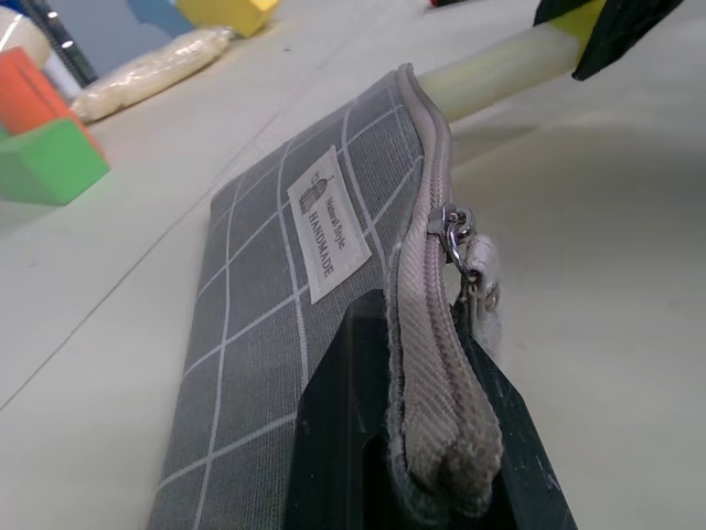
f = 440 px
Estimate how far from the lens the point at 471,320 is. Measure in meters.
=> 0.088 m
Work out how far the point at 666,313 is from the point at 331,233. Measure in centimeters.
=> 10.4 cm
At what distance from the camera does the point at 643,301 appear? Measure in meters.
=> 0.134 m
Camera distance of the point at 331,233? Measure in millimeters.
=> 137 mm
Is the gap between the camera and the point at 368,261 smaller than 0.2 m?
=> yes
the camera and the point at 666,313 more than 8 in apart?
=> no
